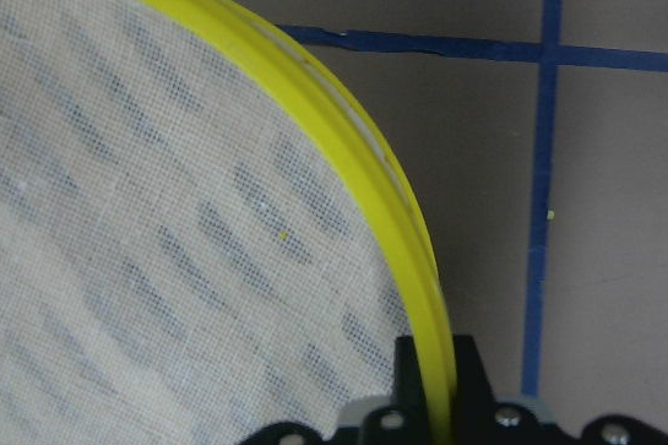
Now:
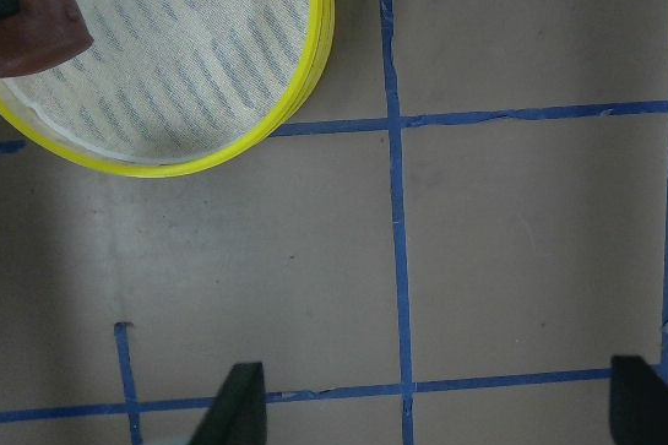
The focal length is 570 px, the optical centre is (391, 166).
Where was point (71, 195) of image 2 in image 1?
out of view
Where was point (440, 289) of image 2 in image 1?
out of view
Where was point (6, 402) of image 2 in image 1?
out of view
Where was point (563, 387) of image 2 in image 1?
out of view
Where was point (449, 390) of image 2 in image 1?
out of view
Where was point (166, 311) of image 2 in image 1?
out of view
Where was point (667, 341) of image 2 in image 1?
out of view
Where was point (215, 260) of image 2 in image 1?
out of view
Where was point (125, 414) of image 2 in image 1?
out of view
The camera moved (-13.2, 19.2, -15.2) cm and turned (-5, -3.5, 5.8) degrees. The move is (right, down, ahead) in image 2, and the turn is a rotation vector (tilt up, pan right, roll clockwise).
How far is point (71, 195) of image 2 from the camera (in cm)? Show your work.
In image 1: out of view, so can't triangulate
Estimated depth ≈ 47.3 cm
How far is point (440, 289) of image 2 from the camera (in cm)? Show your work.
In image 1: out of view, so can't triangulate
Estimated depth ≈ 49.9 cm
